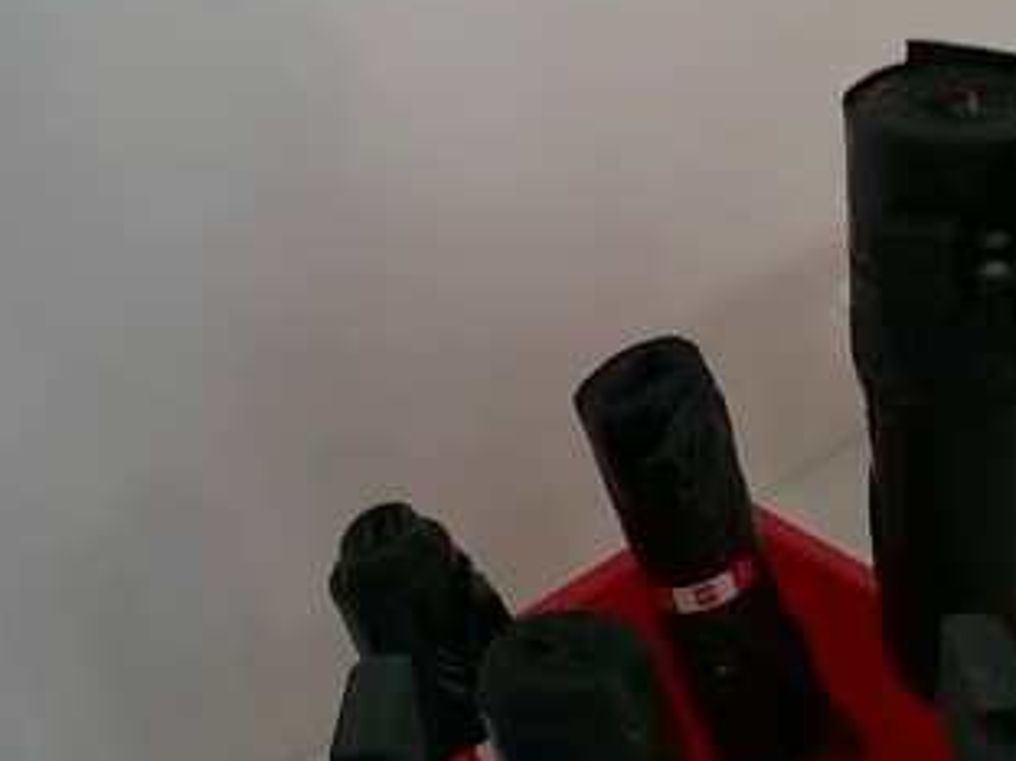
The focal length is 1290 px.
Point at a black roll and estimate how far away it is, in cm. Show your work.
Location: (655, 413)
Opposite edges: (652, 580), (756, 541)
Apparent size = sqrt((756 - 652)^2 + (580 - 541)^2) = 111 px
Actual size: about 3.6 cm
Distance = focal length * actual size / apparent size = 1290 * 3.6 / 111 = 41.8 cm
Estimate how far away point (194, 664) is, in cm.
51.3
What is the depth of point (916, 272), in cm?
24.9
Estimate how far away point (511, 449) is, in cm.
56.5
